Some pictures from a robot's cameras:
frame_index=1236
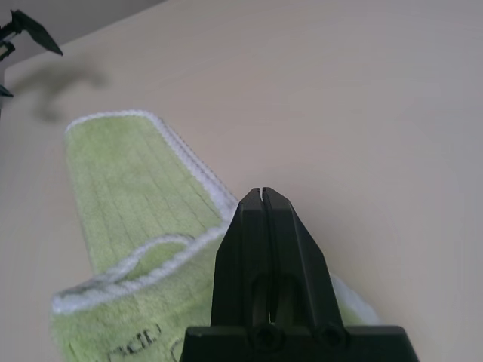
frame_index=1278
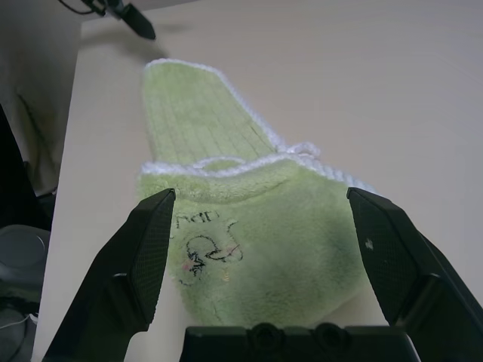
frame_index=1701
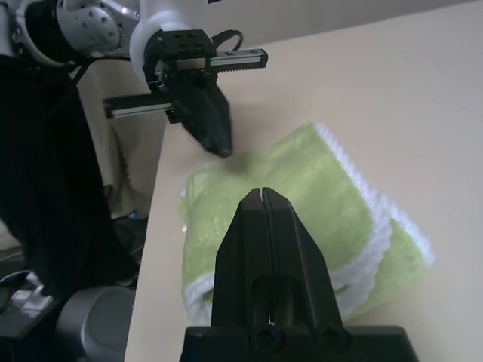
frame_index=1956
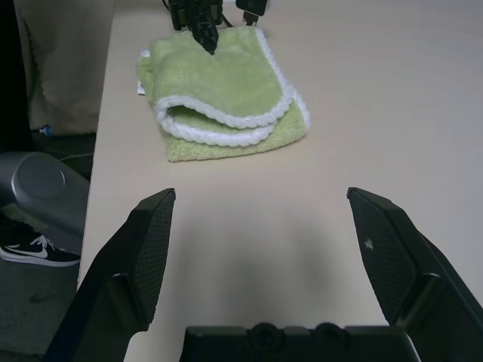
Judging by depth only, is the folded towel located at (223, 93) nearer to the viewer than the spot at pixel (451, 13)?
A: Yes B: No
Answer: A
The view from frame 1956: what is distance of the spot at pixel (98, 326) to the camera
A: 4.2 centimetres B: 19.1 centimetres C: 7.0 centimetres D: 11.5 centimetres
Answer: C
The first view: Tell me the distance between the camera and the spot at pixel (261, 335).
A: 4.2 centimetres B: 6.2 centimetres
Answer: B
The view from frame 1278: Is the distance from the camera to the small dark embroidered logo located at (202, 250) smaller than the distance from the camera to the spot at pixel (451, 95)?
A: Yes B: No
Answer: A
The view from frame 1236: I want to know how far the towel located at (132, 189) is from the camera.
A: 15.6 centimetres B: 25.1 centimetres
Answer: B
